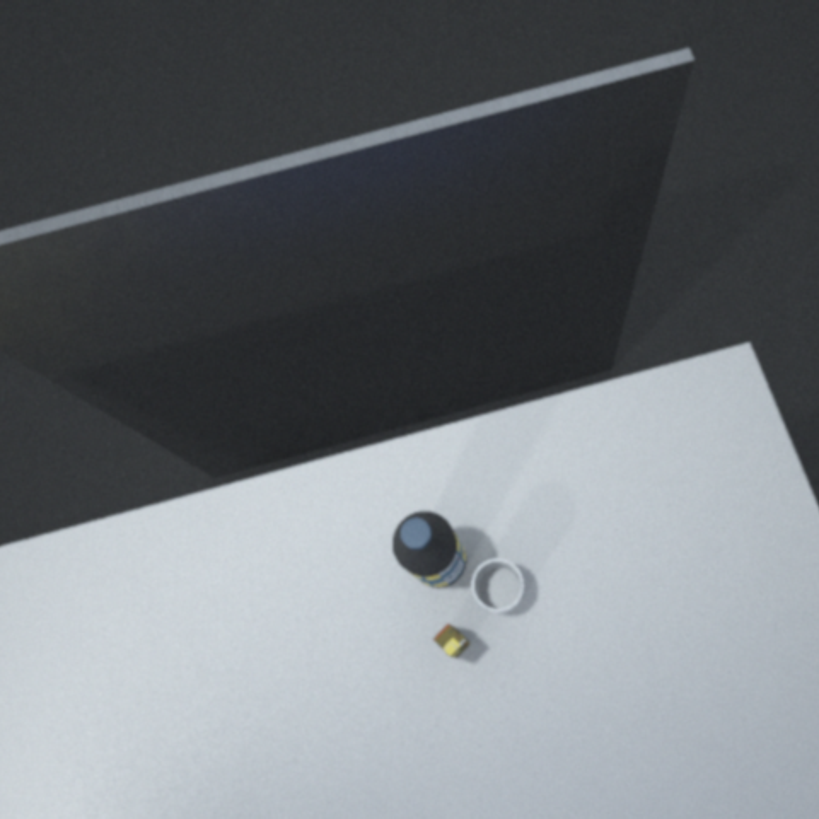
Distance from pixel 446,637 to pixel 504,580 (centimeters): 12.7 centimetres
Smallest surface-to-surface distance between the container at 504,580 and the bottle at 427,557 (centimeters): 1.9 centimetres
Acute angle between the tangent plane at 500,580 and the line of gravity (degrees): 89°
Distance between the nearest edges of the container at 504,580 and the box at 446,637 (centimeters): 4.0 centimetres
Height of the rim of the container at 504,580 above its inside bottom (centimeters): 5.6 centimetres
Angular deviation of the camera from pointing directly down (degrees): 20°
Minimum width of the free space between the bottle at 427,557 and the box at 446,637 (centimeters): 4.9 centimetres
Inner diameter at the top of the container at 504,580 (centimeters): 5.5 centimetres
